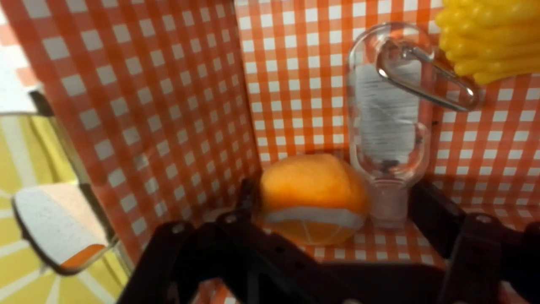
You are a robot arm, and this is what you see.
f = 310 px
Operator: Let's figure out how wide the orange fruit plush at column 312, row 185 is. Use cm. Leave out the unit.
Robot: 5.5
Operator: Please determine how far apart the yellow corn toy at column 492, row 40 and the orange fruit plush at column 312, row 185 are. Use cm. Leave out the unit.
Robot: 9.0
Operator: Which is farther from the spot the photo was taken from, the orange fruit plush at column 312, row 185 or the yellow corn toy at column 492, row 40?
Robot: orange fruit plush
